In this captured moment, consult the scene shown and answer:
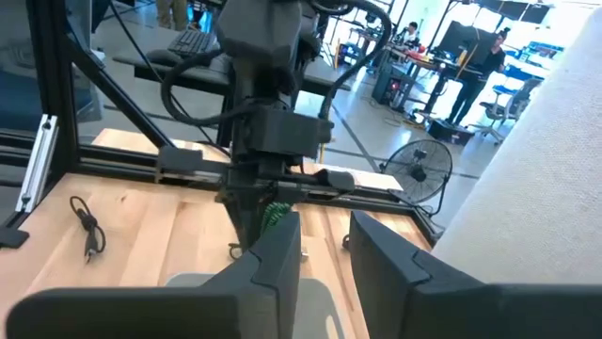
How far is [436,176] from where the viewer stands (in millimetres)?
2439

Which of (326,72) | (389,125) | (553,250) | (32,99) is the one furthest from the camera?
(389,125)

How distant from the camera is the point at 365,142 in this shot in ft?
11.248

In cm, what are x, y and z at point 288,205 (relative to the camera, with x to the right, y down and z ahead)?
(-0.9, 3.0, 27.3)

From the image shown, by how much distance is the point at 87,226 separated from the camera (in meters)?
0.441

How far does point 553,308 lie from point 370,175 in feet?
2.723

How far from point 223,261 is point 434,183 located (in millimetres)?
2318

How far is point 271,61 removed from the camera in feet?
0.767

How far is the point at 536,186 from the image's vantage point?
14.0 centimetres

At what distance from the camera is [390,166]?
2.351m

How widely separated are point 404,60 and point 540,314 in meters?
5.269

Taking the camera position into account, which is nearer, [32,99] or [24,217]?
[24,217]

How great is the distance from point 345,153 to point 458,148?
211.3 centimetres

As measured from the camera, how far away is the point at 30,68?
1.623m

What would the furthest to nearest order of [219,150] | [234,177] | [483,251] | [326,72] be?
[326,72]
[219,150]
[234,177]
[483,251]

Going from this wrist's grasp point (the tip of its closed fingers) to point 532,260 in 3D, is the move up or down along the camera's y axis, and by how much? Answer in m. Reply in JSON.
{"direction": "down", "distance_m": 0.022}

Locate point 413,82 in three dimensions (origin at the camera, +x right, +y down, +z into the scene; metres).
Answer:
(1.788, -1.388, 4.722)

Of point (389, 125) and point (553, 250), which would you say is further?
point (389, 125)

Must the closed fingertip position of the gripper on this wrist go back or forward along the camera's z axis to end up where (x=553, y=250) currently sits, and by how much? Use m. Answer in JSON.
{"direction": "forward", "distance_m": 0.019}

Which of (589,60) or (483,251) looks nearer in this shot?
(589,60)

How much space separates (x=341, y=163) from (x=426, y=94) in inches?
109.78

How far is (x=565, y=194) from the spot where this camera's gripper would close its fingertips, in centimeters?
10.4

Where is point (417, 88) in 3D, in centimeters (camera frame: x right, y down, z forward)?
(190.1, -132.3, 486.1)

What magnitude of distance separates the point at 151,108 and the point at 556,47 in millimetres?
5480

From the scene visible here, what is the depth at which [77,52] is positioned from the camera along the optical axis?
0.441 meters

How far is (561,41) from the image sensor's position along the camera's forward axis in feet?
14.322

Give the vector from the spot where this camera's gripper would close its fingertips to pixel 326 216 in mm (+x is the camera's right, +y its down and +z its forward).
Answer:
(49, 76, 536)
